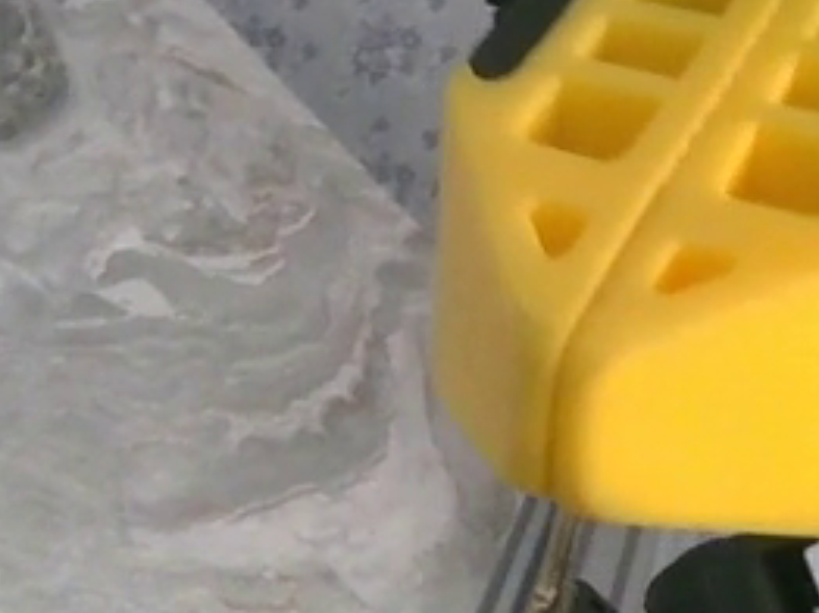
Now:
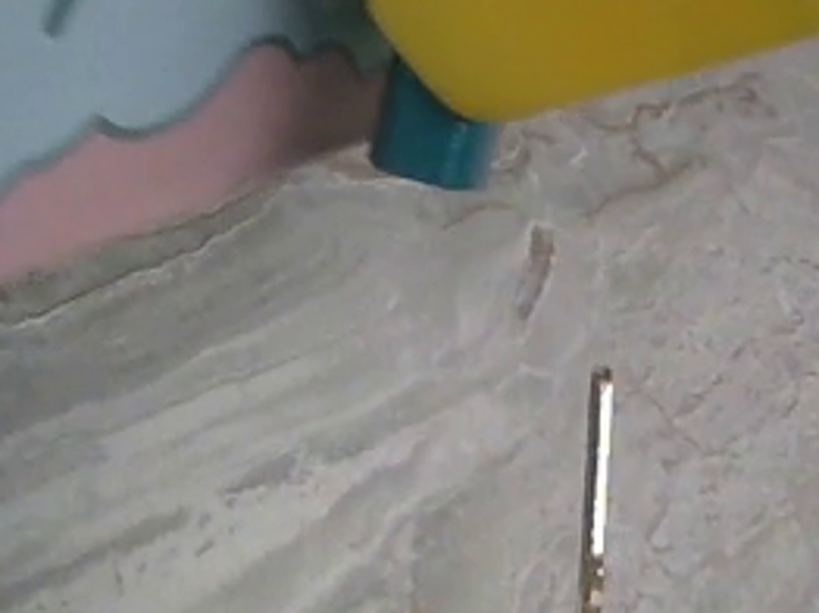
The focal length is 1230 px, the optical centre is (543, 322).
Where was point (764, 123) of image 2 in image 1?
out of view
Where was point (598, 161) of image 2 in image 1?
out of view
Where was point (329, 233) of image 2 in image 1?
out of view
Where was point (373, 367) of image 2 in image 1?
out of view
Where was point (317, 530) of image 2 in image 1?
out of view
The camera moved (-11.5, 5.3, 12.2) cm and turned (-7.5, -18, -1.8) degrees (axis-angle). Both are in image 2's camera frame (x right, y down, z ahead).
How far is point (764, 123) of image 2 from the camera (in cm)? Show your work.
Match in image 1: out of view, so can't triangulate
Depth by eye ≈ 31.7 cm
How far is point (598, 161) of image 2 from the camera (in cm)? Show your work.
Match in image 1: out of view, so can't triangulate
Depth by eye ≈ 27.2 cm
